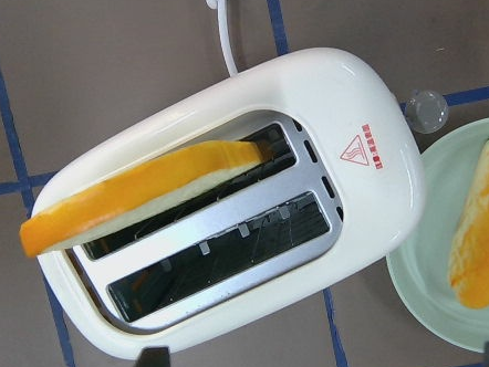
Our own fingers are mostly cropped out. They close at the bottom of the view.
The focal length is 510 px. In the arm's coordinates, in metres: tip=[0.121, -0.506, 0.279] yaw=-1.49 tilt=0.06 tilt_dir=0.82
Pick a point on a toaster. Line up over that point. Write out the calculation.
Toaster: at (287, 229)
Where the gripper would land: (316, 258)
Offset right in the picture ≈ -0.016 m
Offset up in the picture ≈ 0.014 m
Picture right, in the arm's axes = (cos(yaw), sin(yaw)) = (cos(-1.49), sin(-1.49)) = (0.081, -0.997)
Picture up, in the arm's axes = (-sin(yaw), cos(yaw)) = (0.997, 0.081)
Move = offset right × picture right + offset up × picture up = -0.016 × (0.081, -0.997) + 0.014 × (0.997, 0.081) = (0.013, 0.017) m
Goal = tip + move = (0.121, -0.506) + (0.013, 0.017) = (0.134, -0.489) m
Distance to move = √(0.013² + 0.017²) = 0.021 m
Lined up already (within 0.02 m)? 0.021 ≥ 0.02, so no
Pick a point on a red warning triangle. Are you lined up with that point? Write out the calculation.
Red warning triangle: at (355, 153)
Where the gripper would land: (316, 258)
Offset right in the picture ≈ 0.022 m
Offset up in the picture ≈ 0.057 m
Picture right, in the arm's axes = (cos(yaw), sin(yaw)) = (cos(-1.49), sin(-1.49)) = (0.081, -0.997)
Picture up, in the arm's axes = (-sin(yaw), cos(yaw)) = (0.997, 0.081)
Move = offset right × picture right + offset up × picture up = 0.022 × (0.081, -0.997) + 0.057 × (0.997, 0.081) = (0.059, -0.017) m
Goal = tip + move = (0.121, -0.506) + (0.059, -0.017) = (0.180, -0.523) m
Distance to move = √(0.059² + (-0.017)²) = 0.061 m
Lined up (within 0.02 m)? 0.061 ≥ 0.02, so no
